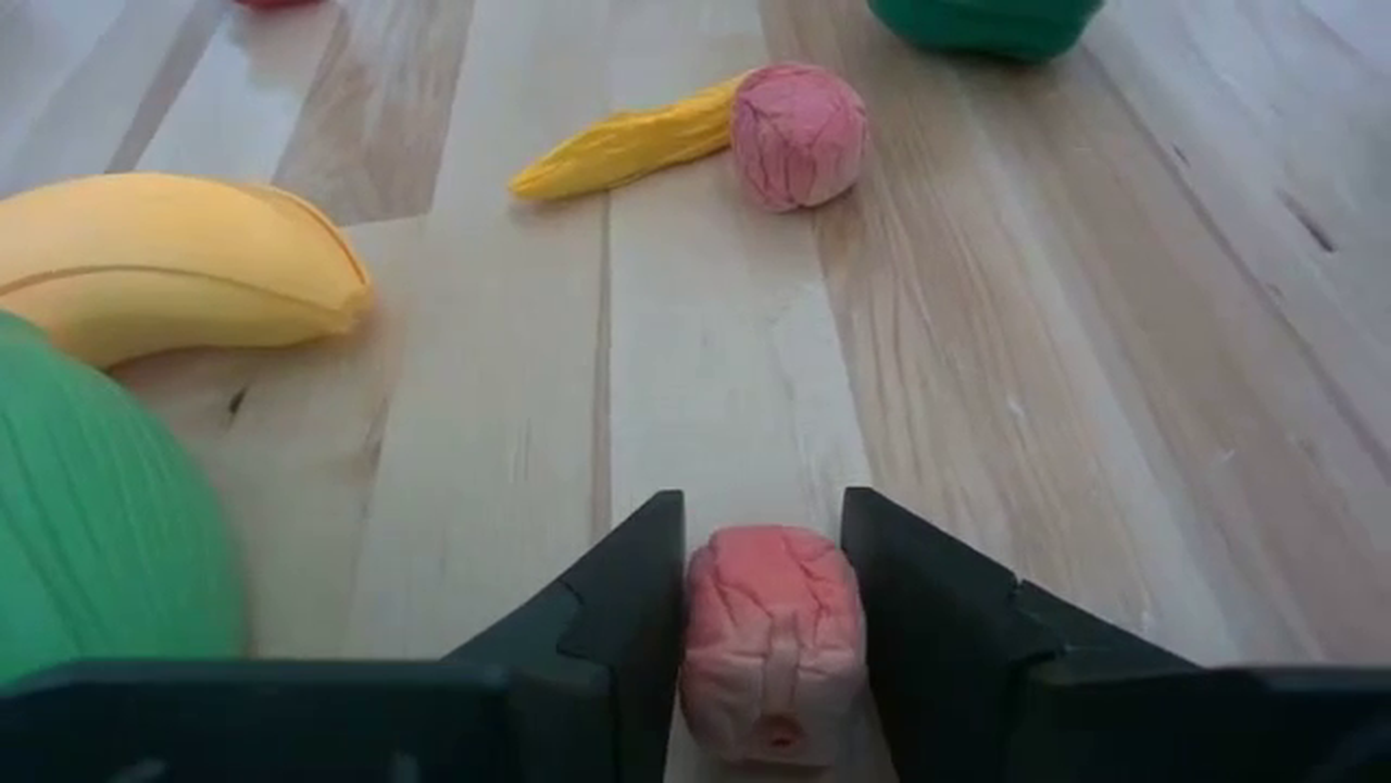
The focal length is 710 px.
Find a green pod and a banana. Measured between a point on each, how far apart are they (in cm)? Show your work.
Green pod: at (118, 564), depth ≈ 9.1 cm
Banana: at (157, 262), depth ≈ 12.9 cm
Offset across the image ≈ 5.2 cm
Depth offset = 12.9 − 9.1 = 3.8 cm
Straight-line distance = √(offset across the image² + depth offset²) = √(5.2² + 3.8²) = 6.4 cm
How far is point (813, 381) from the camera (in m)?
0.13
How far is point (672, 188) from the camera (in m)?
0.16
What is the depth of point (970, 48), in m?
0.17
